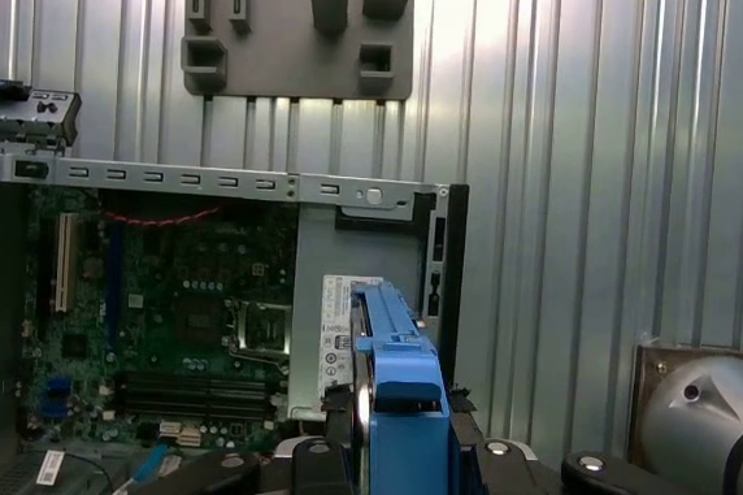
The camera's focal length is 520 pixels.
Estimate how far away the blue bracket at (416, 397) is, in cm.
13.9
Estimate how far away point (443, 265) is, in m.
0.310
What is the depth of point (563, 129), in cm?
47.9
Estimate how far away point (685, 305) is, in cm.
48.6
